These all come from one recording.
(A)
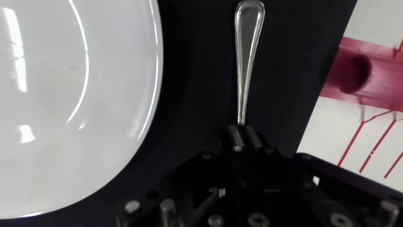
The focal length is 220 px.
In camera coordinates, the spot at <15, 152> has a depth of 15.4 centimeters.
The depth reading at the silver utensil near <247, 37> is 14.1 centimeters.
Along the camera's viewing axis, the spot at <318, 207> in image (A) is 7.5 centimeters out.
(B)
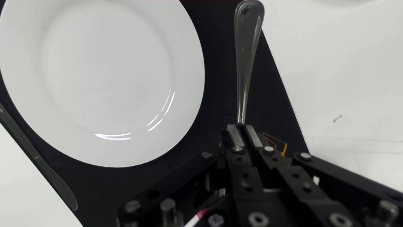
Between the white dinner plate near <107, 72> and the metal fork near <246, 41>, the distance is 18.8 centimeters.
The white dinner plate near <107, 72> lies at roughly 26.7 centimeters from the camera.
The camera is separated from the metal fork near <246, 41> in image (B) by 14.9 centimeters.
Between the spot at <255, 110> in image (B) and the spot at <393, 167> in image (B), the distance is 20.4 centimeters.
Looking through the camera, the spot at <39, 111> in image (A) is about 14.4 centimeters away.
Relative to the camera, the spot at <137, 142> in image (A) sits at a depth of 14.1 centimeters.
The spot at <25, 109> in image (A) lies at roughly 14.3 centimeters from the camera.
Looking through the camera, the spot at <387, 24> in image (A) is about 15.0 centimeters away.
